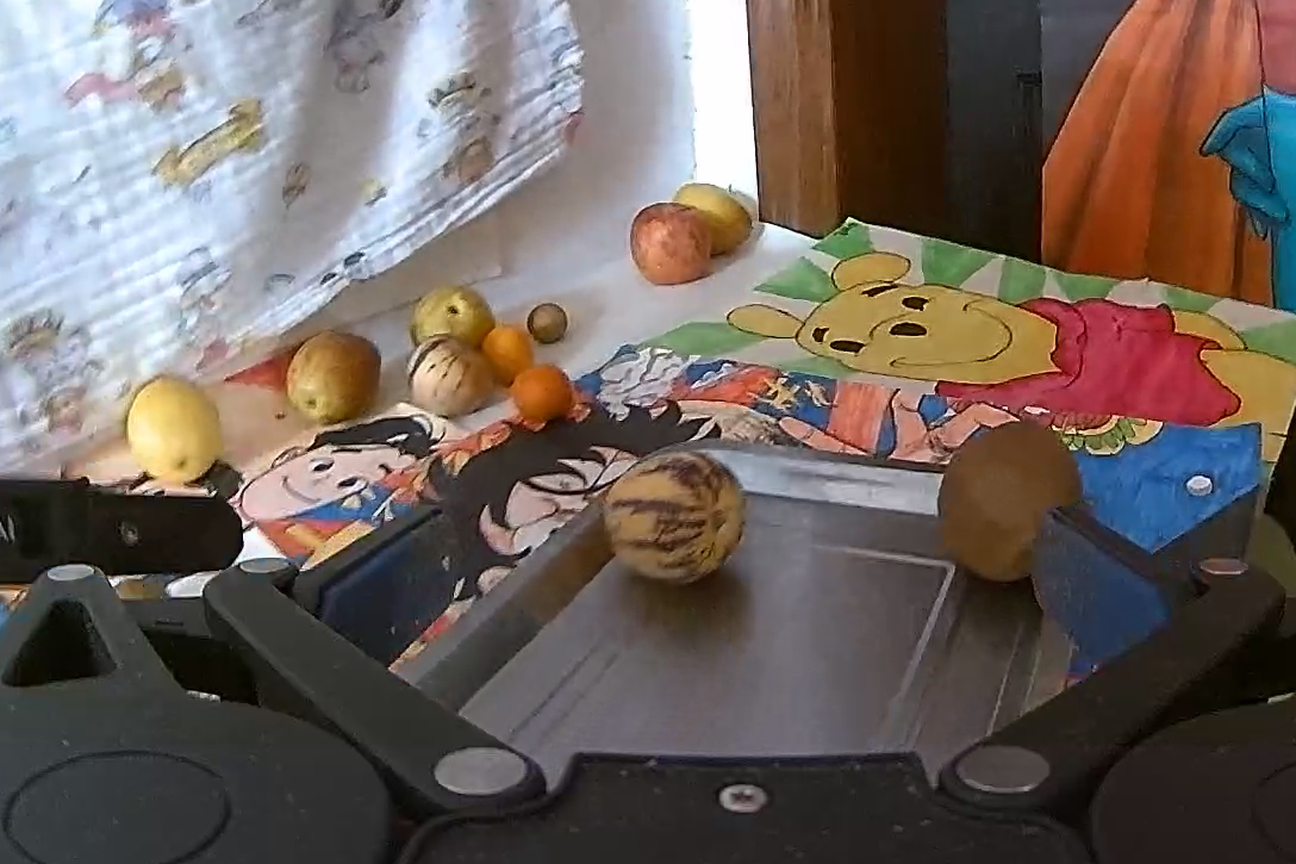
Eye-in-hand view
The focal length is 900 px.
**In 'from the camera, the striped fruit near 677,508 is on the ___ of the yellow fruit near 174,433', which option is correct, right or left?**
right

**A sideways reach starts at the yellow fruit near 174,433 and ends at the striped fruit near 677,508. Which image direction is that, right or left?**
right

